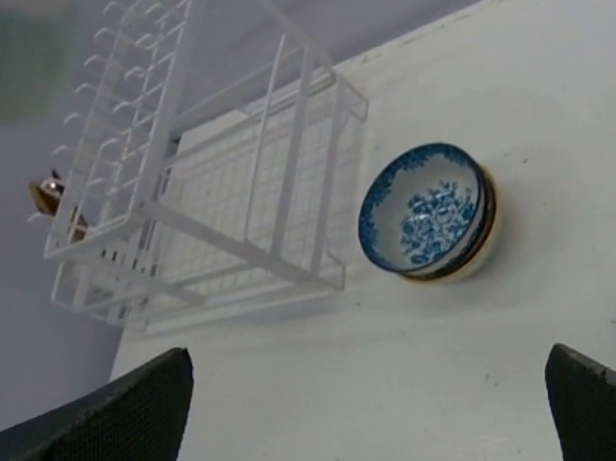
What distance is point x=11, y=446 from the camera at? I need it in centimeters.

8.9 centimeters, roughly.

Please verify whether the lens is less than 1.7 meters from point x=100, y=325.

Yes

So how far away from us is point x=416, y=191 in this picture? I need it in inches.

It's 21.2 inches away.

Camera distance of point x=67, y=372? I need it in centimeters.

Roughly 91.1 centimeters from the viewpoint.

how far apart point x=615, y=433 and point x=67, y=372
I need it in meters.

My estimate is 0.926 meters.

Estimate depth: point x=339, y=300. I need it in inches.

Roughly 24.8 inches.

